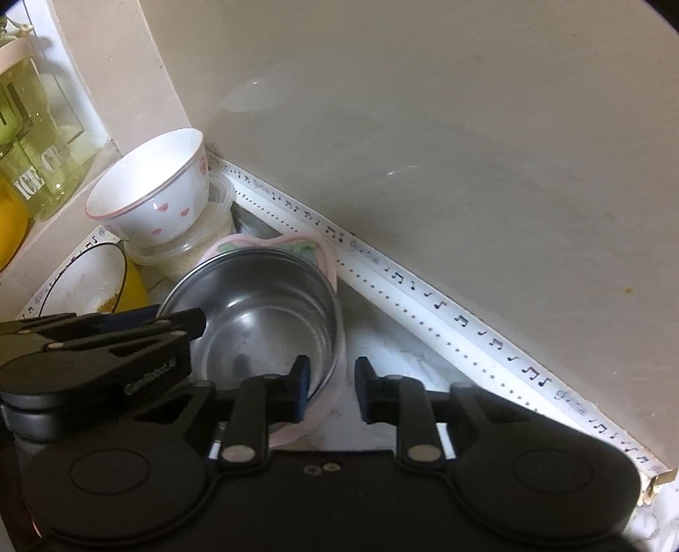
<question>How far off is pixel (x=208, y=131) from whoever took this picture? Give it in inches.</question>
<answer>10.1 inches.</answer>
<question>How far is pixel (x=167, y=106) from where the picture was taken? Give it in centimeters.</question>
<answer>24.7 centimeters.</answer>
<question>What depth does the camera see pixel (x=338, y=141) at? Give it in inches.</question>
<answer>5.6 inches.</answer>
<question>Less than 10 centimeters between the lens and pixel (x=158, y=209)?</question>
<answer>No.</answer>
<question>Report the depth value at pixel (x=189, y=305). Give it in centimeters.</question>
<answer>18.8 centimeters.</answer>
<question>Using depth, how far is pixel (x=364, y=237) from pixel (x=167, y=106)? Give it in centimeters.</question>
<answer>24.7 centimeters.</answer>
